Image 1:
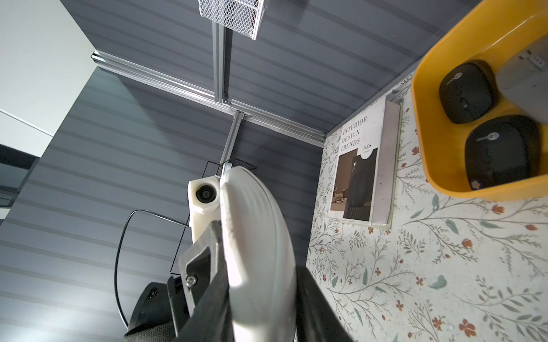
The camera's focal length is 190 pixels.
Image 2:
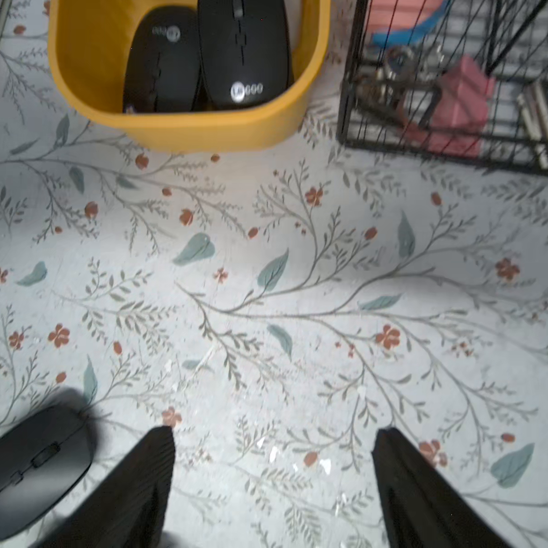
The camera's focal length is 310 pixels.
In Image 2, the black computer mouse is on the left.
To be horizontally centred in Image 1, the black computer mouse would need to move left.
